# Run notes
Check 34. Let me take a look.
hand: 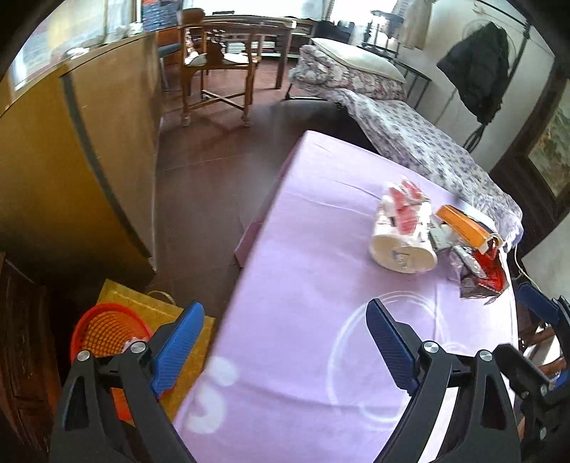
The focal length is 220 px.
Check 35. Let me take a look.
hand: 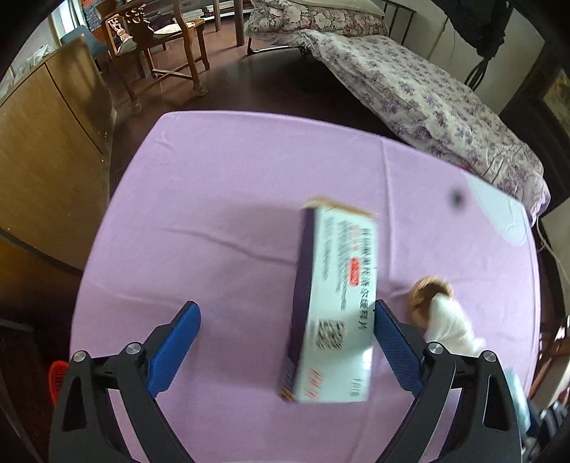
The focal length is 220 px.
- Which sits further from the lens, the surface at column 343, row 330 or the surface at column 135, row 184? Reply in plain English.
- Of the surface at column 135, row 184 and the surface at column 343, row 330, the more distant from the viewpoint is the surface at column 135, row 184.
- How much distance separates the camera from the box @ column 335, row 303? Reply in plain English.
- The box @ column 335, row 303 sits 0.099 m from the camera.
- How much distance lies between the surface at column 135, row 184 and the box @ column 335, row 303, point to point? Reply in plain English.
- Taking depth into account, the surface at column 135, row 184 and the box @ column 335, row 303 are 0.175 m apart.
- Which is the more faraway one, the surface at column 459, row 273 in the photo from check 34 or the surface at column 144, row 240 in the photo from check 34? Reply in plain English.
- Ranking the surface at column 459, row 273 in the photo from check 34 and the surface at column 144, row 240 in the photo from check 34 by depth, the farther comes out as the surface at column 144, row 240 in the photo from check 34.
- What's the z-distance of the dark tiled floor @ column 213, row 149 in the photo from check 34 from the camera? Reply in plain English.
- The dark tiled floor @ column 213, row 149 in the photo from check 34 sits 1.076 m from the camera.
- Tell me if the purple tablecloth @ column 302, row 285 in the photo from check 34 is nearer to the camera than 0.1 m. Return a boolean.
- False
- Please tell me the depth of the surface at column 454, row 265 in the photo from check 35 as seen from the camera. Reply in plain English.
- The surface at column 454, row 265 in the photo from check 35 has a depth from the camera of 0.133 m.
